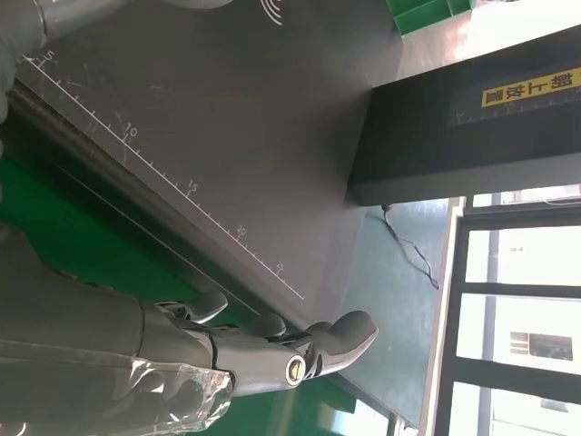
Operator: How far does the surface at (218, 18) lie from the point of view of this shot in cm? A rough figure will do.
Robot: 26
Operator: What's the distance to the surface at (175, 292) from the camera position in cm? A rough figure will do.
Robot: 33
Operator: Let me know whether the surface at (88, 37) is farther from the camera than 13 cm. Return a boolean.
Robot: true
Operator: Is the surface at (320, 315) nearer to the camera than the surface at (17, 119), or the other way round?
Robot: surface at (17, 119)
